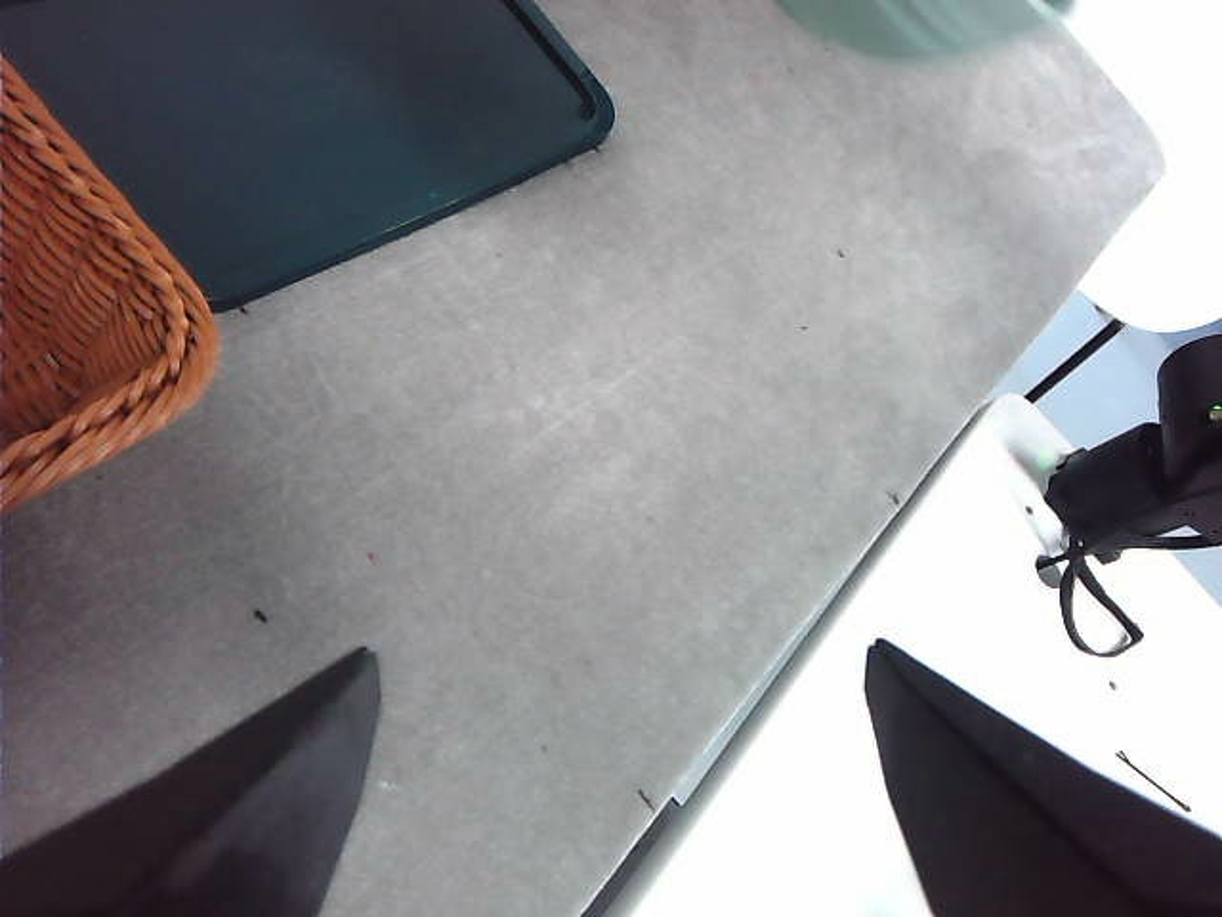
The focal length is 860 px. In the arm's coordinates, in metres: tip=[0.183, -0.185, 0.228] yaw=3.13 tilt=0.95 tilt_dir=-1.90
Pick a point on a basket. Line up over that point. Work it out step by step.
Basket: at (86, 325)
Going straight down, the gripper lands at: (378, 842)
Gap right in the picture: about -0.121 m
Gap up in the picture: about 0.144 m
Picture right, in the arm's axes = (cos(yaw), sin(yaw)) = (cos(3.13), sin(3.13)) = (-1.000, 0.012)
Picture up, in the arm's axes = (-sin(yaw), cos(yaw)) = (-0.012, -1.000)
Move = gap right * picture right + gap up * picture up = -0.121 * (-1.000, 0.012) + 0.144 * (-0.012, -1.000) = (0.119, -0.145) m
Target = tip + move = (0.183, -0.185) + (0.119, -0.145) = (0.302, -0.330) m
Length of the move = sqrt(0.119^2 + (-0.145)^2) = 0.188 m
Lined up already (within 0.02 m)? 0.188 >= 0.02, so no
